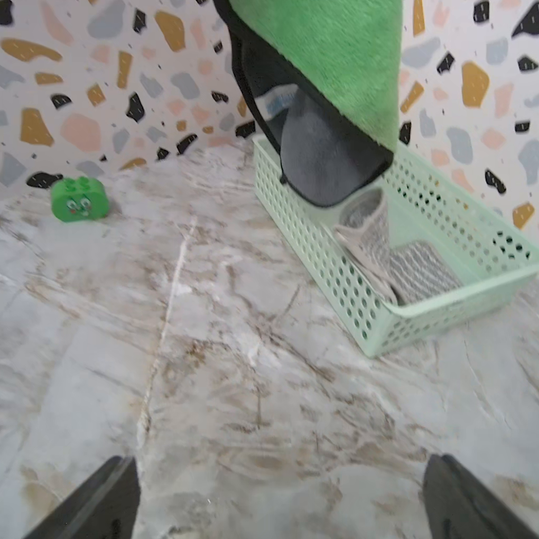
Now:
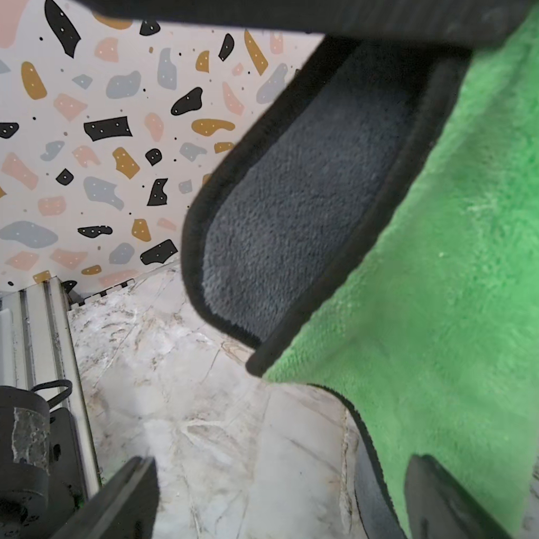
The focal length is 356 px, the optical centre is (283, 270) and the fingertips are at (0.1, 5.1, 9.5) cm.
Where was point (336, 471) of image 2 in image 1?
[140, 394]
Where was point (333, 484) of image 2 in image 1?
[133, 406]
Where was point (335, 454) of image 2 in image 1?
[142, 379]
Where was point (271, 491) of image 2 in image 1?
[60, 421]
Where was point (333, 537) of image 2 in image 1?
[124, 452]
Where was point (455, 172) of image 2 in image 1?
out of view
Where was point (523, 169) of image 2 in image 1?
out of view
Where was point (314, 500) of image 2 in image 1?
[109, 423]
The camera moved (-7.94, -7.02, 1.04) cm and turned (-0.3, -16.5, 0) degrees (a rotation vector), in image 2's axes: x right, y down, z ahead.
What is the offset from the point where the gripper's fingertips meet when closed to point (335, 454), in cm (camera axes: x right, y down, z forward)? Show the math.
Match in image 1: (142, 379)
Lens distortion: small
Corrected for the turn = (142, 379) rotated by (0.3, 16.5, 0) degrees = (251, 370)
Parallax in x = 251 - 335 = -84 px
Pixels from centre = 251 - 283 = -32 px
Depth = (focal length * move right - pixels from centre * move ahead) / parallax = (356 * (-7.94) - (-32) * 1.04) / (-84) = (-2826.64 - (-33.28)) / (-84) = -2793.36 / (-84) = 33.3 cm
Right of the camera ≈ 4.9 cm
Down from the camera ≈ 16.1 cm
From the fingertips = (right, down, depth) - fingertips = (4.9, 16.1, 33.3) - (0.1, 5.1, 9.5) = (4.8, 11.0, 23.8) cm
Between the fingers? no
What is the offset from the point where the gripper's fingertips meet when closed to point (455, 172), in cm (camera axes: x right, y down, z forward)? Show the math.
Match in image 1: out of view, so can't triangulate
Depth by eye ≈ 8.7 cm
Right of the camera ≈ 4.2 cm
Down from the camera ≈ -2.2 cm
From the fingertips = (right, down, depth) - fingertips = (4.2, -2.2, 8.7) - (0.1, 5.1, 9.5) = (4.1, -7.3, -0.8) cm
Between the fingers? no
